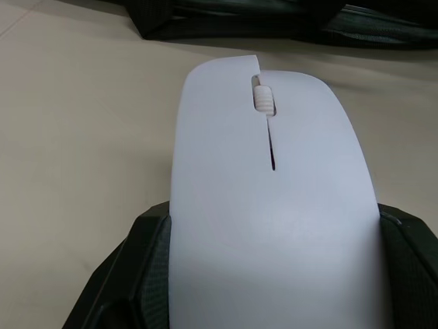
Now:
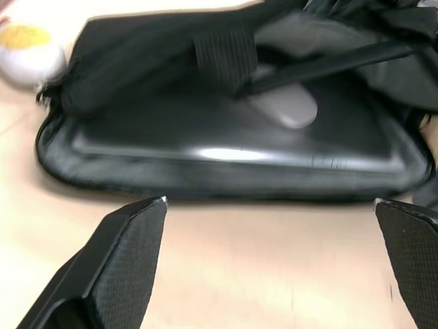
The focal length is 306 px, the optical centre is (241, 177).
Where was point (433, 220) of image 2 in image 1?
on the gripper
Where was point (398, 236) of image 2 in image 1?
on the gripper
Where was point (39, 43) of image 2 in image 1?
out of view
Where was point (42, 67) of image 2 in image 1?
out of view
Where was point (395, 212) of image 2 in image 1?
on the gripper
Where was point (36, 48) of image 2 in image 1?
out of view
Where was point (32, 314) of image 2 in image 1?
on the gripper
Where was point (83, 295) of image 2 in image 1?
on the gripper
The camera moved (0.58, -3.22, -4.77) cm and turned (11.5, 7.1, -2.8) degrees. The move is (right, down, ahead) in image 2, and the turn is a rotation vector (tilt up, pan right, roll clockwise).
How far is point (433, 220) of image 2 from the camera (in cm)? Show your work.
Same point in image 1: it moves with the camera, so can't triangulate
Depth ≈ 7.5 cm
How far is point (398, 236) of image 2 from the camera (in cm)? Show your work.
Same point in image 1: it moves with the camera, so can't triangulate
Depth ≈ 8.8 cm
